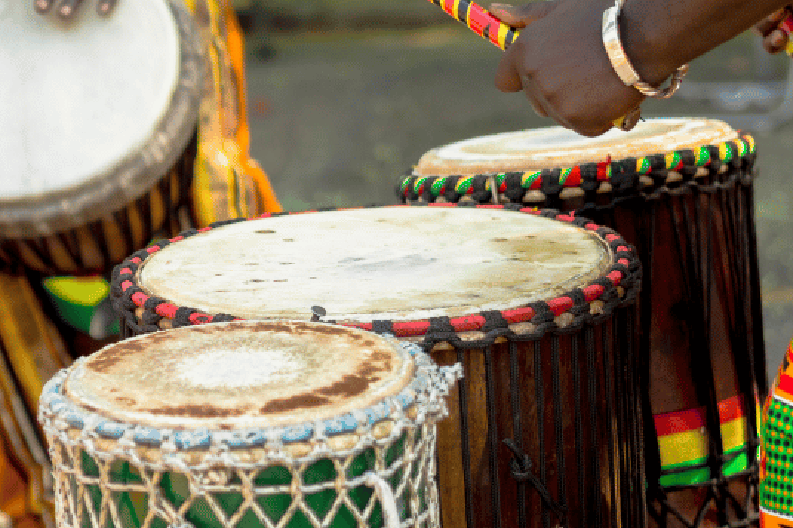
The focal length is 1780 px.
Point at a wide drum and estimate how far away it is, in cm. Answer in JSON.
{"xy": [37, 111], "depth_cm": 166.0}
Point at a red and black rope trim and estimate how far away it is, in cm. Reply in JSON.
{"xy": [421, 328], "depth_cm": 115.8}
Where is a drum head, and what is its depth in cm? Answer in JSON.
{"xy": [377, 264], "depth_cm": 128.7}
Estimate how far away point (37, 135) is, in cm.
164.5
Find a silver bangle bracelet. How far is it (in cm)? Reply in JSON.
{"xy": [623, 58], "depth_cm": 114.8}
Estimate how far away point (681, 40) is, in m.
1.123
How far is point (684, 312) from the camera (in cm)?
151.6
